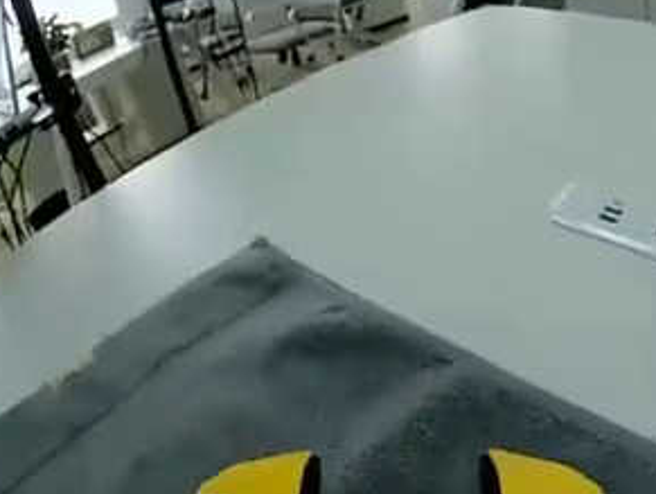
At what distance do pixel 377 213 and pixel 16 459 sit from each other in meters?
0.30

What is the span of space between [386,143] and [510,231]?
17.4 centimetres

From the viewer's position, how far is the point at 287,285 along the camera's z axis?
301mm

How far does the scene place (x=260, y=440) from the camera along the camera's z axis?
21.1cm

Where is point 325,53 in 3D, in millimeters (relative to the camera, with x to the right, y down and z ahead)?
(-42, -1480, 3460)

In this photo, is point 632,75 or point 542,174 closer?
point 542,174

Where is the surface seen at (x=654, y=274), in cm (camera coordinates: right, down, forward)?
(18.3, 1.6, 22.4)

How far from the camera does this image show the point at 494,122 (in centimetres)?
41.3

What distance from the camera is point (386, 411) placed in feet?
0.68

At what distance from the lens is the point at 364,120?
483 millimetres

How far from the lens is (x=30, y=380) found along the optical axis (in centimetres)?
29.1

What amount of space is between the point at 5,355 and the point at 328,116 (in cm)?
40.6

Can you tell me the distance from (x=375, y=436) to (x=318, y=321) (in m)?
0.08

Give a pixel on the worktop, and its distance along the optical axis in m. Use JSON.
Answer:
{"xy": [589, 147], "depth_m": 0.342}

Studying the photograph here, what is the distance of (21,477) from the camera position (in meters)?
0.22

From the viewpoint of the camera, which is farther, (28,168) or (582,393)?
(28,168)

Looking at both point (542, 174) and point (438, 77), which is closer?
point (542, 174)

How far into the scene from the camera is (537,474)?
8.9cm
